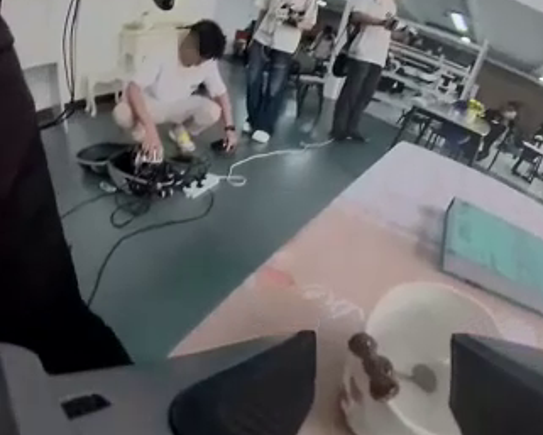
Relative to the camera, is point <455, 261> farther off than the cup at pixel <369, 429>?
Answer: Yes
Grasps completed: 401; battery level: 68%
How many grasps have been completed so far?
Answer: 401 grasps
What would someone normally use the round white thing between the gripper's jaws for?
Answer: It looks like a cup, which is normally used for holding drinks.
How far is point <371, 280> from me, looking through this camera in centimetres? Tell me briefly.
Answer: The range from the camera to point <371, 280> is 25.8 cm.
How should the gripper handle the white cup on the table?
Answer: Grip it gently and keep it upright
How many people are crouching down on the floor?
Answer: One person
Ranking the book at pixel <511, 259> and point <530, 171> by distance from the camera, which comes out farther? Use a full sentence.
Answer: From the camera's viewpoint, the farther of the book at pixel <511, 259> and point <530, 171> is point <530, 171>.
